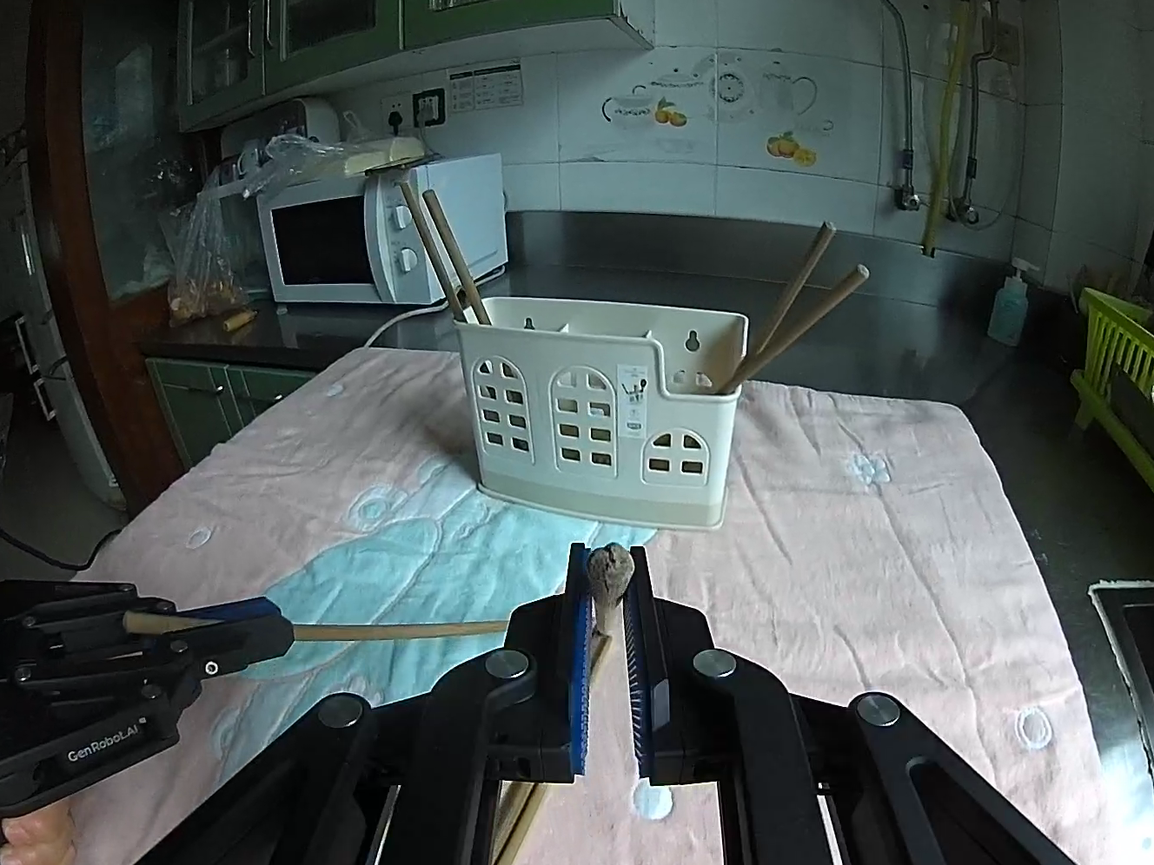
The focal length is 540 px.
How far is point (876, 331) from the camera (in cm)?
78.8
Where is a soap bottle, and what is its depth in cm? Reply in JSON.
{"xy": [1009, 308], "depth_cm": 74.7}
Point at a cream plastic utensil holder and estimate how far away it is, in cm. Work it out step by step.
Location: (599, 414)
Endpoints: (469, 400), (732, 422)
Span in the image = sqrt((732 - 469)**2 + (422 - 400)**2) = 264 px
Actual span ~ 18.6 cm
Distance from the camera = focal length * actual span / span in the image = 540 * 18.6 / 264 = 38.0 cm
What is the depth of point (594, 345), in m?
0.324
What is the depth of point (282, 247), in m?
0.910
